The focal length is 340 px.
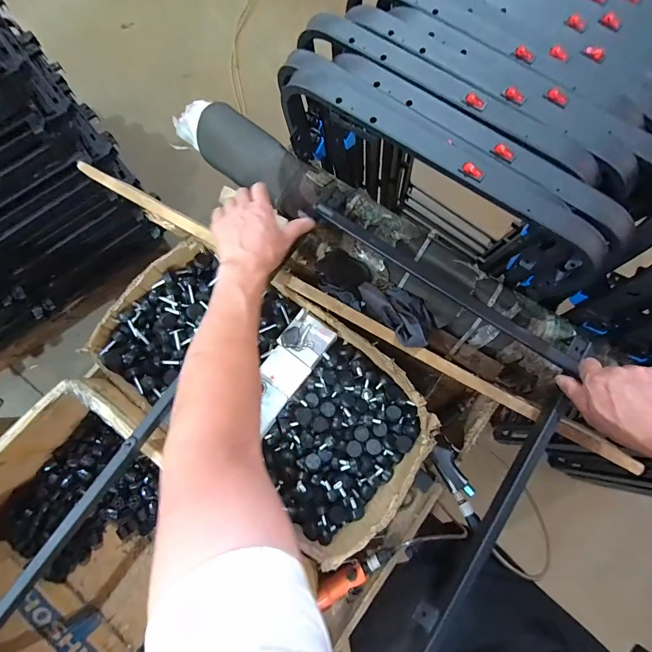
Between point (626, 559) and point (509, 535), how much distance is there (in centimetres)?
83.6

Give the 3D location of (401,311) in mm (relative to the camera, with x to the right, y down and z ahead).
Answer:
(126, -24, 567)

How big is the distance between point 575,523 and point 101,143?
82.66 inches

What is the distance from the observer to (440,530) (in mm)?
1113

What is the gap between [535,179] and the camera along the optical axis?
1.323 ft

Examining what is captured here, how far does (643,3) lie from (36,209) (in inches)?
52.64

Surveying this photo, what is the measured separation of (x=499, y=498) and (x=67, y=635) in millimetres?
725

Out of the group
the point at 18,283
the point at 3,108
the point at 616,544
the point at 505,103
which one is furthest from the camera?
the point at 616,544

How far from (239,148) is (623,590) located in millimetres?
1919

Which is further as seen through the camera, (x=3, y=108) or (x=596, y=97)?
(x=3, y=108)

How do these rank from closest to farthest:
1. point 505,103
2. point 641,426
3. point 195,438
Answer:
point 195,438, point 641,426, point 505,103

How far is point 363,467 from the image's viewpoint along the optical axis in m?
0.614

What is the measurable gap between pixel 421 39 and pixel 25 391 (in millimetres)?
1858

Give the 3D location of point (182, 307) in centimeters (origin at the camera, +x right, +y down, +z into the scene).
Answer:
(-29.0, -3.8, 68.7)

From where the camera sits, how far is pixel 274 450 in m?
0.625

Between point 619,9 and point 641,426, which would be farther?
point 619,9

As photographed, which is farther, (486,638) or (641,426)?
(486,638)

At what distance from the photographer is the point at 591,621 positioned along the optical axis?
130.6cm

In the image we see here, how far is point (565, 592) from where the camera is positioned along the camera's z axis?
134.9 centimetres

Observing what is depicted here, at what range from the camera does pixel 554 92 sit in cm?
42.3

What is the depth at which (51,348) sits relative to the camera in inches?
56.27

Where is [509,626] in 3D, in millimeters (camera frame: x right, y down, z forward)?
(298, 489, 553)

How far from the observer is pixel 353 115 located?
1.367 ft
